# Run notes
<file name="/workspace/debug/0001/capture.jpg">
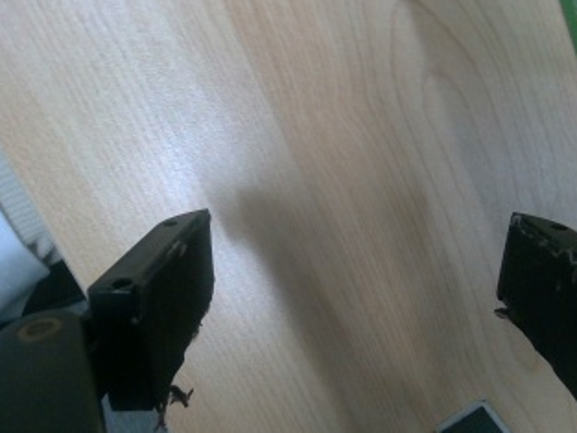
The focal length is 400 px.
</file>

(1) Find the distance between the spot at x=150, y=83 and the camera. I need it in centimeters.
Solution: 12.0 cm.
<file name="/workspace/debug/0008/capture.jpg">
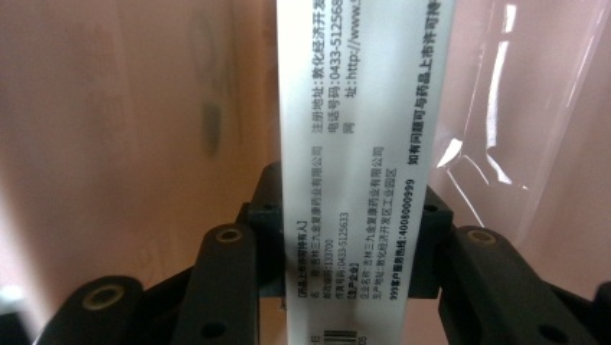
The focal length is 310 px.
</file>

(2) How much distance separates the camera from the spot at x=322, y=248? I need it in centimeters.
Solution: 7.3 cm.
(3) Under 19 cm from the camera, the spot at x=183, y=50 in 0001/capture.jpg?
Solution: Yes.
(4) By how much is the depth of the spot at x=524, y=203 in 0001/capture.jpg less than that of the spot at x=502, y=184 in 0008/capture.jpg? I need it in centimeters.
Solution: 4.2 cm.
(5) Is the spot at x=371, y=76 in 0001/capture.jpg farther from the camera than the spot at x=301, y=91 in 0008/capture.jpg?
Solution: Yes.
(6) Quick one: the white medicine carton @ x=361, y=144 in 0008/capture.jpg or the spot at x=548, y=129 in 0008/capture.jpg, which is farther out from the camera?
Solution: The spot at x=548, y=129 in 0008/capture.jpg.
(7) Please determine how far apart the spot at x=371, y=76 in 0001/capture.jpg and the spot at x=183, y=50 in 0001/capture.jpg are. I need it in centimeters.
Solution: 5.5 cm.
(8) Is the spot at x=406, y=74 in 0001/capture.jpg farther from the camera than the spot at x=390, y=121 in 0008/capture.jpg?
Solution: Yes.
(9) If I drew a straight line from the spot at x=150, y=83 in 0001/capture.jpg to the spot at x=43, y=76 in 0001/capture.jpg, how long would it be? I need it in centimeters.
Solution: 3.1 cm.
